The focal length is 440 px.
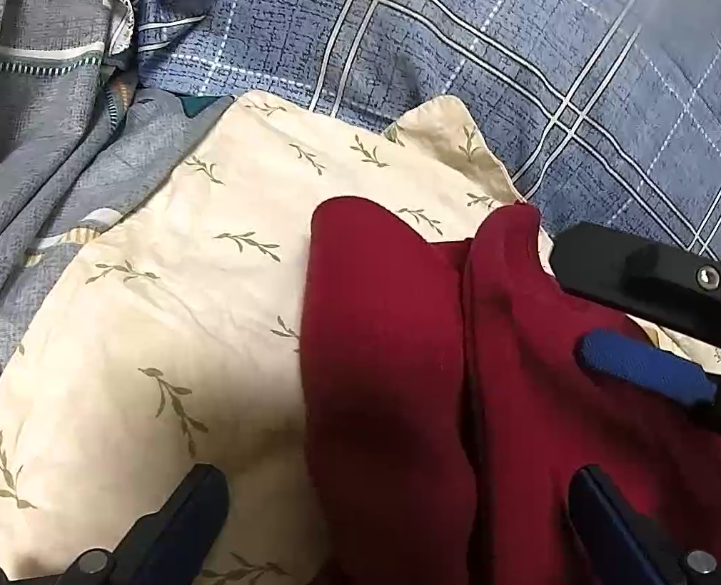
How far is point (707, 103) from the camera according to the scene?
0.23 metres

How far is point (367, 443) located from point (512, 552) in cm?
4.2

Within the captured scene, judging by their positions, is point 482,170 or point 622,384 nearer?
point 622,384

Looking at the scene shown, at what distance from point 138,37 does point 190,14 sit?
3.6 centimetres

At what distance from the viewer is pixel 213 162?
0.621 ft

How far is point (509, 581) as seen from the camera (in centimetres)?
7.4

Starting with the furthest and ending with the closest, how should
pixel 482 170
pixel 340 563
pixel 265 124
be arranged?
pixel 482 170
pixel 265 124
pixel 340 563

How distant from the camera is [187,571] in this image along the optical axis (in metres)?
0.07

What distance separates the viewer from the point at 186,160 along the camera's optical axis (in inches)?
7.18

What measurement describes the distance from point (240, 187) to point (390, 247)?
0.09 m

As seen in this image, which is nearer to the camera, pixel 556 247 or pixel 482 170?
pixel 556 247

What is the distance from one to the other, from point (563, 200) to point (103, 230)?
263mm

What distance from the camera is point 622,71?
0.22m

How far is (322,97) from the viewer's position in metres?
0.26

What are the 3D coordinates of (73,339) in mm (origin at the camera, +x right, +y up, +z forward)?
(-84, -11, 108)

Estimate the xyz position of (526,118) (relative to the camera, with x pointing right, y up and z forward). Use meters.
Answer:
(0.098, 0.110, 0.241)

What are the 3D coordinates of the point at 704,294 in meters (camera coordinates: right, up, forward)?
(0.066, 0.002, 0.066)

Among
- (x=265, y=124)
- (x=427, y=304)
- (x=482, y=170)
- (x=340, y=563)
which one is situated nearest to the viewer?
(x=340, y=563)

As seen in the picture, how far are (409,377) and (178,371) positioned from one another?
2.41 inches

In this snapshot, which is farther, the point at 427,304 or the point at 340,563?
the point at 427,304

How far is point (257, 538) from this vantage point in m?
0.10

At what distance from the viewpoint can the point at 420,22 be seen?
217 millimetres

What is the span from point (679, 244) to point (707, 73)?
0.456ft
